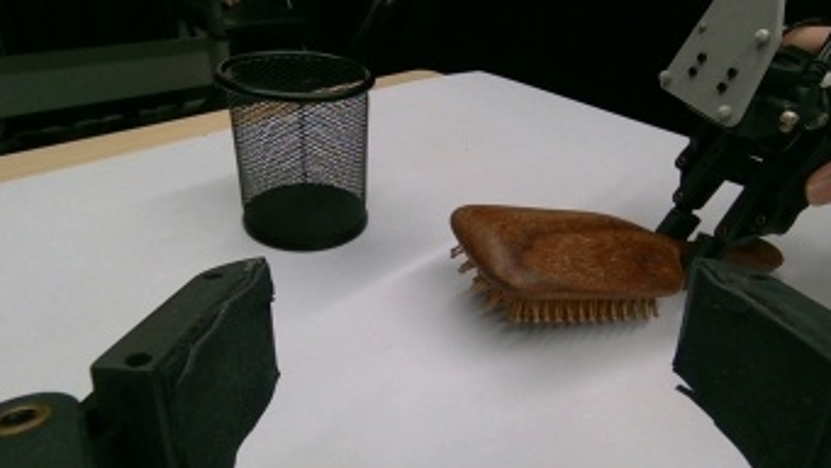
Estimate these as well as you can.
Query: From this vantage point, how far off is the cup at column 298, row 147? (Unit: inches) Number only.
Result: 11.5
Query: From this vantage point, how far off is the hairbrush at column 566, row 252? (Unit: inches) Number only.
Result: 11.1
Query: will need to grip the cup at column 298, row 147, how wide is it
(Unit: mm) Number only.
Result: 76
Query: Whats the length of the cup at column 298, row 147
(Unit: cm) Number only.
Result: 12.6
